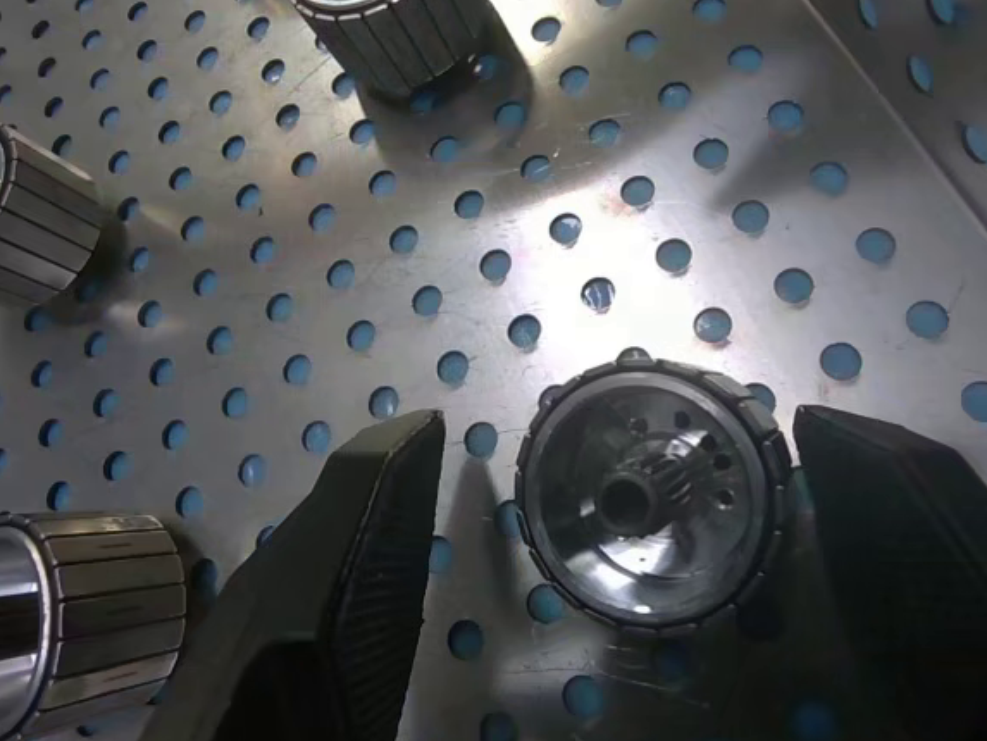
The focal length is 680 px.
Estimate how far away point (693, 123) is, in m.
0.125
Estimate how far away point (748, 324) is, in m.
0.112
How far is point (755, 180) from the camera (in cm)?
11.9
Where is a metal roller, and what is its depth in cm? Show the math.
Position in the image: (90, 585)
Opposite edges: (91, 516), (91, 719)
Apparent span = 719 − 516 = 203 px
Actual span ≈ 3.3 cm
Distance from the camera = focal length × actual span / apparent span = 680 × 3.3 / 203 = 11.1 cm
